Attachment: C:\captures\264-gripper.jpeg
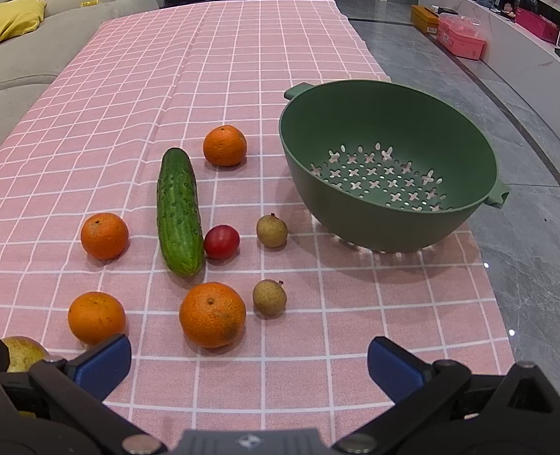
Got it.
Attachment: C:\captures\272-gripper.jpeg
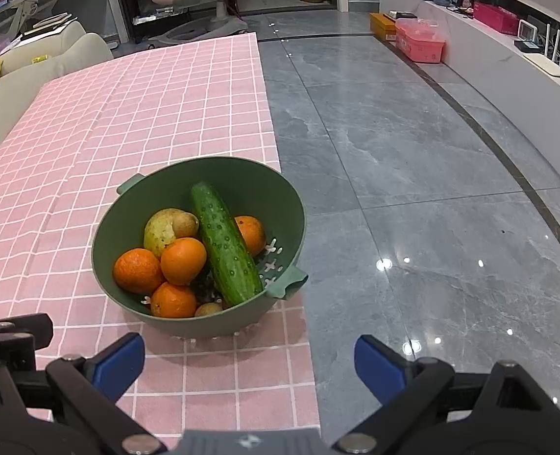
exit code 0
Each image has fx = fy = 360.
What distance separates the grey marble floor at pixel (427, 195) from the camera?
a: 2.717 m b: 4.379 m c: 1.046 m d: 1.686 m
c
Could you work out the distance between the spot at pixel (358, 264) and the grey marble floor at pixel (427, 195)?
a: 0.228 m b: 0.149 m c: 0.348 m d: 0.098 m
c
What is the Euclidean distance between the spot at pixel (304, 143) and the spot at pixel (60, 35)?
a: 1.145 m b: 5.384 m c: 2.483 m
a
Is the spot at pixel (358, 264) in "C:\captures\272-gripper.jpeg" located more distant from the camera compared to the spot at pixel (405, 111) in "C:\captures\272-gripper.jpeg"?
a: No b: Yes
a
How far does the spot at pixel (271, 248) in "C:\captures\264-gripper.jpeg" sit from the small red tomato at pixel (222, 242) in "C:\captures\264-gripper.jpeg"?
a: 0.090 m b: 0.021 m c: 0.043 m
c
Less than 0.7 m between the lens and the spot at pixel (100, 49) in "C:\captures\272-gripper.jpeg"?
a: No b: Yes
a
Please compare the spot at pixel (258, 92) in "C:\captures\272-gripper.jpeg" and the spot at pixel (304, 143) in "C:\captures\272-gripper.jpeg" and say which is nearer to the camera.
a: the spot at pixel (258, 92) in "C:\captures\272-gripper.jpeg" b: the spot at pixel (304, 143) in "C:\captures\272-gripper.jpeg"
a
